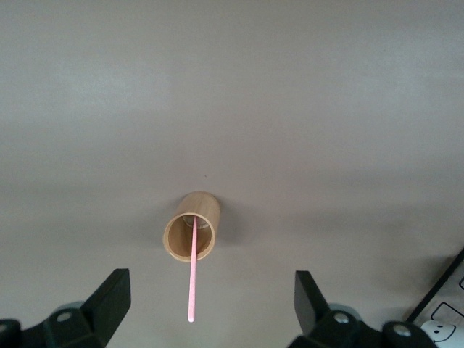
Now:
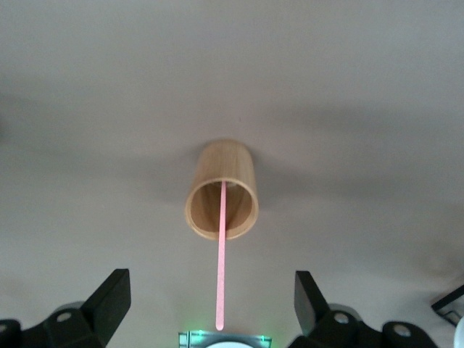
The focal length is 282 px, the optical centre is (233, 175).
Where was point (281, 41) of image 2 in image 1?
[226, 120]
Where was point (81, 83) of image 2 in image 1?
[94, 163]
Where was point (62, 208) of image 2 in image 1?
[78, 260]
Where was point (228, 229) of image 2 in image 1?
[198, 252]
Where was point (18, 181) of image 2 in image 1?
[46, 240]
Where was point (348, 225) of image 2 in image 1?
[306, 250]
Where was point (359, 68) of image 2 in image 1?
[283, 131]
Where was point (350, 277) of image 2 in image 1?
hidden
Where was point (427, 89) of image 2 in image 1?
[335, 139]
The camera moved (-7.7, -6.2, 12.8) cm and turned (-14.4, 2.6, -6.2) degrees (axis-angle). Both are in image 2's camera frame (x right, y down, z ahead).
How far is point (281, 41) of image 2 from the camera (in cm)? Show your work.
Match in image 1: (226, 120)
Lens distortion: small
Without the rotation = (226, 120) rotated by (14.4, -2.6, 6.2) degrees = (223, 40)
Disparity in x = 223 − 281 = -58 px
Pixels from centre = 223 − 233 = -10 px
Depth = (focal length × move right − pixels from centre × move ahead) ÷ disparity = (282 × (-7.7) − (-10) × 12.8) ÷ (-58) = (-2171.4 − (-128)) ÷ (-58) = -2043.4 ÷ (-58) = 35.2 cm
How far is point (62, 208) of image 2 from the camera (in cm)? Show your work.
Match in image 1: (78, 260)
Lens distortion: small
Without the rotation = (78, 260) rotated by (14.4, -2.6, 6.2) degrees = (62, 171)
Disparity in y = 171 − 208 = -37 px
Pixels from centre = 171 − 175 = -4 px
Depth = (focal length × move down − pixels from centre × move ahead) ÷ disparity = (282 × (-6.2) − (-4) × 12.8) ÷ (-37) = (-1748.4 − (-51.2)) ÷ (-37) = -1697.2 ÷ (-37) = 45.9 cm
